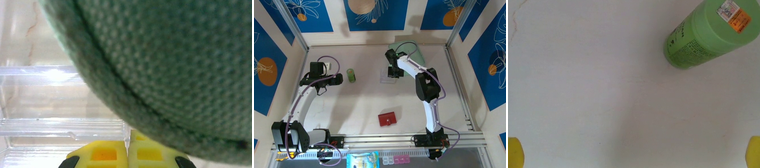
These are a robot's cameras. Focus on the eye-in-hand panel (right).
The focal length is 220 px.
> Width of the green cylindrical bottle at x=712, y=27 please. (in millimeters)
I'd estimate 45 mm.
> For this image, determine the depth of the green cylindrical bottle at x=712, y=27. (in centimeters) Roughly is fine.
Roughly 16 cm.
